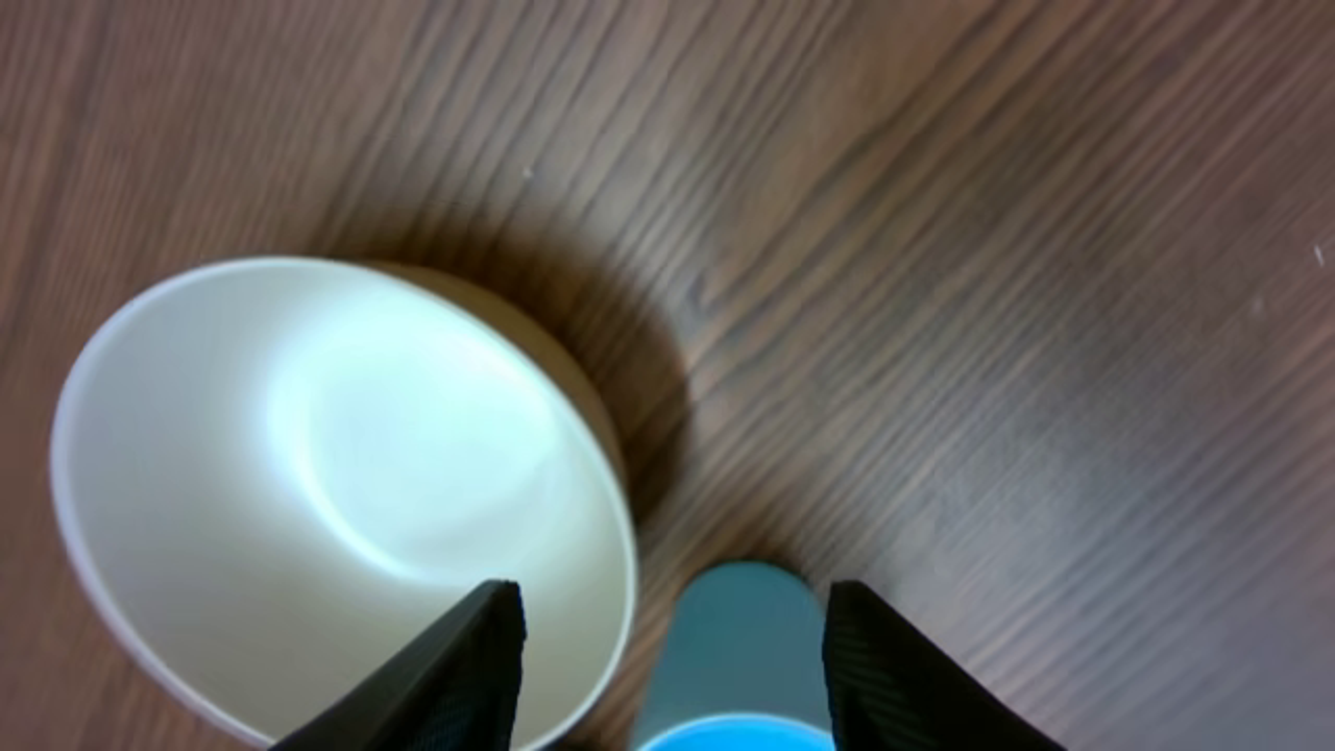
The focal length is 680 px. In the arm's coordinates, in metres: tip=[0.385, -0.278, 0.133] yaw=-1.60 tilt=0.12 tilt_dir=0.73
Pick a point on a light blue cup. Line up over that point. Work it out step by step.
Light blue cup: pixel (735, 699)
Where the gripper would land: (699, 341)
Offset right in the image ≈ 0.013 m
Offset up in the image ≈ -0.075 m
Image right, in the arm's axes = (cos(yaw), sin(yaw)) = (cos(-1.60), sin(-1.60)) = (-0.029, -1.000)
Image up, in the arm's axes = (-sin(yaw), cos(yaw)) = (1.000, -0.029)
Move = offset right × image right + offset up × image up = 0.013 × (-0.029, -1.000) + (-0.075) × (1.000, -0.029) = (-0.075, -0.011) m
Goal = tip + move = (0.385, -0.278) + (-0.075, -0.011) = (0.310, -0.289) m
Length of the move = √((-0.075)² + (-0.011)²) = 0.076 m
Lined up to begin with (within 0.02 m)? 0.076 ≥ 0.02, so no
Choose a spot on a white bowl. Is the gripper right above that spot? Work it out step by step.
White bowl: pixel (330, 459)
Where the gripper would land: (699, 341)
Offset right in the image ≈ -0.140 m
Offset up in the image ≈ -0.052 m
Image right, in the arm's axes = (cos(yaw), sin(yaw)) = (cos(-1.60), sin(-1.60)) = (-0.029, -1.000)
Image up, in the arm's axes = (-sin(yaw), cos(yaw)) = (1.000, -0.029)
Move = offset right × image right + offset up × image up = -0.140 × (-0.029, -1.000) + (-0.052) × (1.000, -0.029) = (-0.048, 0.142) m
Goal = tip + move = (0.385, -0.278) + (-0.048, 0.142) = (0.337, -0.136) m
Length of the move = √((-0.048)² + 0.142²) = 0.150 m
Lined up (within 0.02 m)? 0.150 ≥ 0.02, so no
